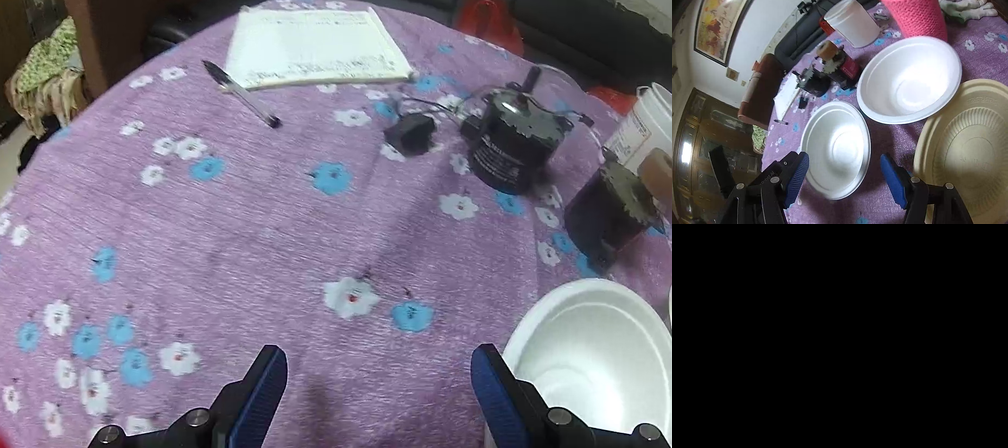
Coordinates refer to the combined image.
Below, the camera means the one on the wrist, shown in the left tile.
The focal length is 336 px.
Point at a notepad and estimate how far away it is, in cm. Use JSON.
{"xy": [313, 47], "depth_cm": 28.3}
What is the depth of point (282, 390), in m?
0.107
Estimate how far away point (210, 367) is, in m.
0.138
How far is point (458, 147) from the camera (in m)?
0.238
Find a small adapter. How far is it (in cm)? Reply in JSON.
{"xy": [411, 134], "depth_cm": 22.2}
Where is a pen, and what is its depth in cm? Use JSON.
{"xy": [243, 94], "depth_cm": 23.5}
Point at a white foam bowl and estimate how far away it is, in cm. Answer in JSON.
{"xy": [606, 357], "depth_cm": 14.8}
